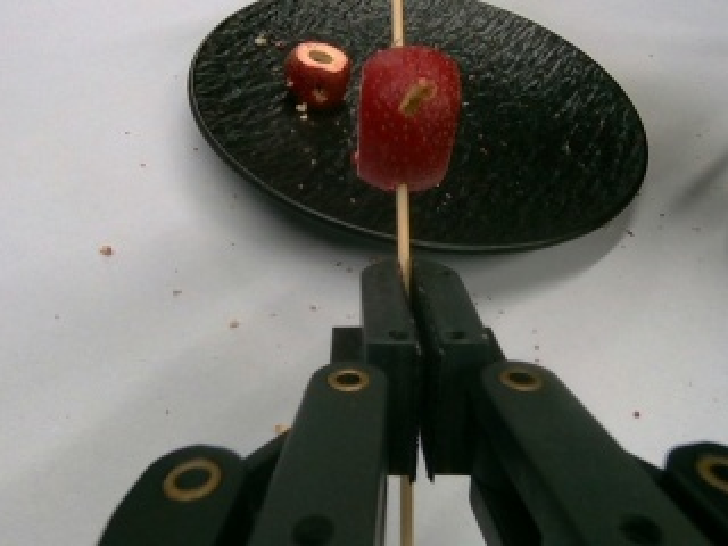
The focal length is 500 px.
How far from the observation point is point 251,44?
23.9 centimetres

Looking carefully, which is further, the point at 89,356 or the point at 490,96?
the point at 490,96

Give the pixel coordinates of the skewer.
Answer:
(401, 228)

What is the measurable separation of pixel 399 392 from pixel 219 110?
16.2cm

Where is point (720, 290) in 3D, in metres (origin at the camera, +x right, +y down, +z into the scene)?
(0.144, 0.007, 0.201)

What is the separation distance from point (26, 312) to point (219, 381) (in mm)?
68

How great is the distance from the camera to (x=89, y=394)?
14.3 cm

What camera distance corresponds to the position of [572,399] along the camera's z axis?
6.7cm

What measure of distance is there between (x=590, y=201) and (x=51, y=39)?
278 mm

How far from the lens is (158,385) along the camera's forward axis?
0.147m

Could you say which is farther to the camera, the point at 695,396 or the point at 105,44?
the point at 105,44

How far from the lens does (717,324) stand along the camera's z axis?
18.9 centimetres

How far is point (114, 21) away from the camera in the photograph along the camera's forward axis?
27.3cm

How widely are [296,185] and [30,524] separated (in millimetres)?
126

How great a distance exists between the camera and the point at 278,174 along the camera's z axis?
0.182 m

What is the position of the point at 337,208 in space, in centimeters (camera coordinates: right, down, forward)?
(-0.9, -2.3, 17.3)

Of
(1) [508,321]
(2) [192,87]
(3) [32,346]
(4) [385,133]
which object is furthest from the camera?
(2) [192,87]

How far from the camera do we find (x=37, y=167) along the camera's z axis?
0.645 feet
